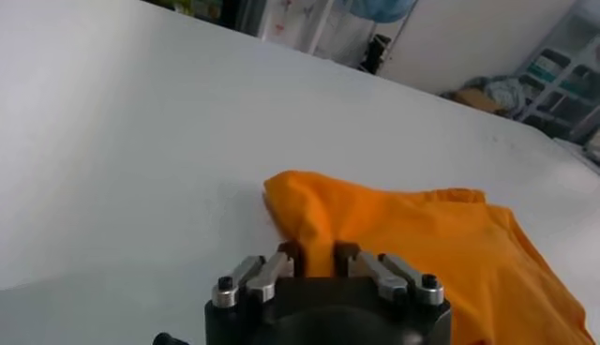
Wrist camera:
Q1. Give the pixel coordinates of the T-shirt. Return JSON.
A1. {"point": [422, 244]}

Q2. Check: the spot at x=30, y=143 nearer than 10 cm to camera? Return JSON.
A2. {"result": false}

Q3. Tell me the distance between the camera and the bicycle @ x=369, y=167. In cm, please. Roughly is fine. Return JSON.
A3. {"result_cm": null}

Q4. What depth would a depth sensor at the camera report for the spot at x=478, y=49? In cm, please. Roughly is fine. Return JSON.
A4. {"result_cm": 211}

